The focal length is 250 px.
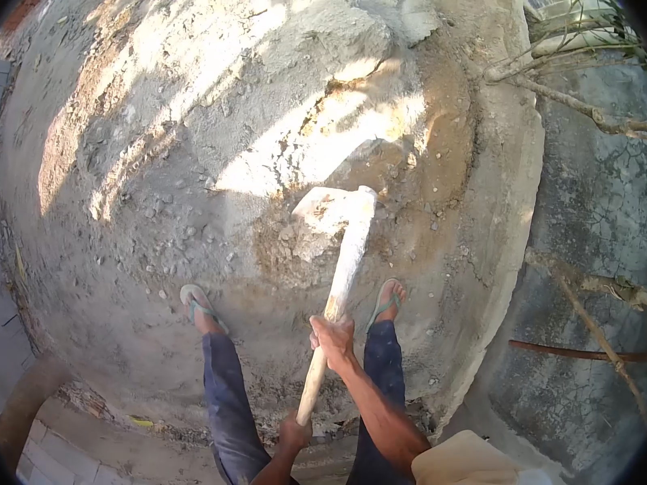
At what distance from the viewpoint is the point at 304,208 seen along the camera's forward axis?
1.965 ft

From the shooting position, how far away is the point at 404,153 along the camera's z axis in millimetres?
659

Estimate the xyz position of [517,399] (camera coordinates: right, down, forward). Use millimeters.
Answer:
(1249, 1007, 984)

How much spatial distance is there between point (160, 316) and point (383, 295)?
2.972ft

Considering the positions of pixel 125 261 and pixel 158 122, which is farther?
pixel 125 261

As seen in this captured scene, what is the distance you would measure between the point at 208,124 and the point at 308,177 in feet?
1.068

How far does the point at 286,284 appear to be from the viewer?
836mm

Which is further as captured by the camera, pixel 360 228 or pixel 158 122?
pixel 158 122

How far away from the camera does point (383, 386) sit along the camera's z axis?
0.634 m

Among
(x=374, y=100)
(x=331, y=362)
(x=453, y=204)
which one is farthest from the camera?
(x=453, y=204)

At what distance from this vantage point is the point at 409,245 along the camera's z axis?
2.960ft

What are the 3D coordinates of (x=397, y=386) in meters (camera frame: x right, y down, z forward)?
(0.226, 0.439, 0.645)

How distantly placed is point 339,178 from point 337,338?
0.484 metres

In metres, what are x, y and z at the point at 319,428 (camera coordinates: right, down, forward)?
(-0.016, 0.953, 1.016)

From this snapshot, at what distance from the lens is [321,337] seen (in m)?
0.452

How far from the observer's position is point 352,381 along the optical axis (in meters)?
0.410

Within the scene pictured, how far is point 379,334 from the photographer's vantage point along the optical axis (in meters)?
0.864

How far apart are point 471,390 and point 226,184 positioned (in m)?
2.130

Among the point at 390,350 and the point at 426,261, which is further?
the point at 426,261

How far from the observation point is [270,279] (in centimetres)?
83.2

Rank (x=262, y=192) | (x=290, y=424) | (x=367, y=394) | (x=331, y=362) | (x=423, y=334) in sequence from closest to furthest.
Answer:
(x=367, y=394)
(x=331, y=362)
(x=290, y=424)
(x=262, y=192)
(x=423, y=334)

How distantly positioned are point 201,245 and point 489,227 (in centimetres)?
105.3

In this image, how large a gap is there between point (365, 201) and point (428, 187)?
1.555ft
